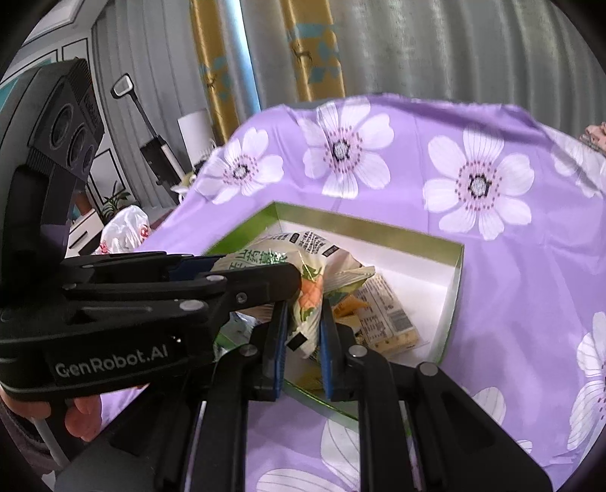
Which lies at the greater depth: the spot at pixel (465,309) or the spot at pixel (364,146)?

spot at pixel (364,146)

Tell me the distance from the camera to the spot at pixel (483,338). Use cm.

17.9

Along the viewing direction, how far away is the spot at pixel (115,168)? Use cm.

167.4

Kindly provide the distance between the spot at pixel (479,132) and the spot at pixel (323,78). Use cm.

68.1

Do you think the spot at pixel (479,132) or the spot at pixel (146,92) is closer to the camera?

spot at pixel (479,132)

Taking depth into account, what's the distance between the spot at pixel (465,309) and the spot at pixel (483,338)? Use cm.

4.5

